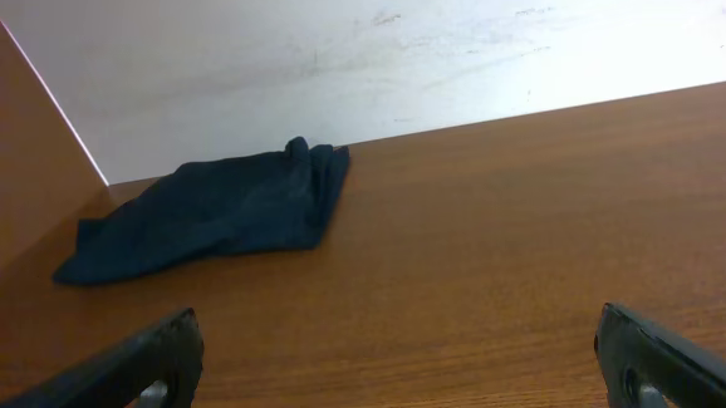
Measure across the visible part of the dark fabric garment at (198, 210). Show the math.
Actual span ≈ 31.8 cm
Edge pixels: (78, 231), (341, 187)
Apparent span = √((341 - 78)² + (231 - 187)²) = 267 px
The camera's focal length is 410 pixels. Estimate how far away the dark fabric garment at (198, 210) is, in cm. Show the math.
Depth = focal length · actual span / apparent span = 410 · 31.8 / 267 = 48.8 cm
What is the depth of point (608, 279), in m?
0.316
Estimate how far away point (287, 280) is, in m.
0.390
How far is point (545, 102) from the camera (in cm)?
60.6
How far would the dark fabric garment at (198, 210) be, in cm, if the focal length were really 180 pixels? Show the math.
Depth = focal length · actual span / apparent span = 180 · 31.8 / 267 = 21.4 cm
